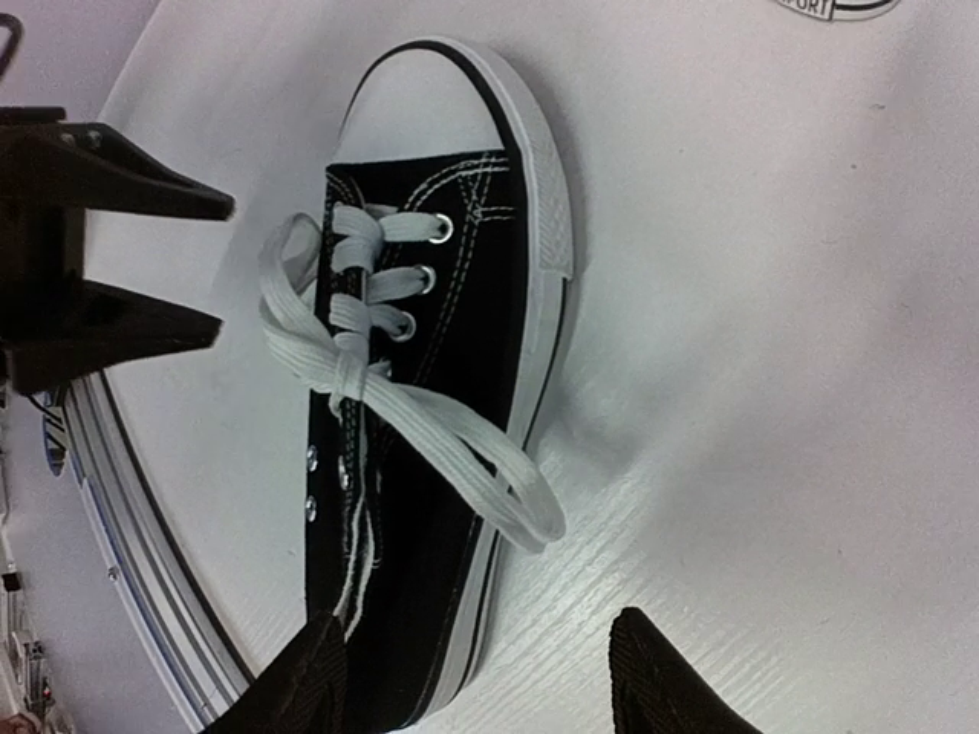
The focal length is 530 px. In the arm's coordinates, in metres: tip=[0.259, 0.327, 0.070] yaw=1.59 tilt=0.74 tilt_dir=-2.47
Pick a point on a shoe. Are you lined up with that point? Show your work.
Shoe: pixel (413, 314)
Where the gripper would land if lowered straight down: (598, 549)
Offset right in the picture ≈ -0.046 m
Offset up in the picture ≈ 0.074 m
Picture right, in the arm's axes = (cos(yaw), sin(yaw)) = (cos(1.59), sin(1.59)) = (-0.019, 1.000)
Picture up, in the arm's axes = (-sin(yaw), cos(yaw)) = (-1.000, -0.019)
Move = offset right * picture right + offset up * picture up = -0.046 * (-0.019, 1.000) + 0.074 * (-1.000, -0.019) = (-0.073, -0.047) m
Goal = tip + move = (0.259, 0.327) + (-0.073, -0.047) = (0.186, 0.280) m
Length of the move = sqrt((-0.073)^2 + (-0.047)^2) = 0.087 m
Lined up (within 0.02 m)? 0.087 >= 0.02, so no
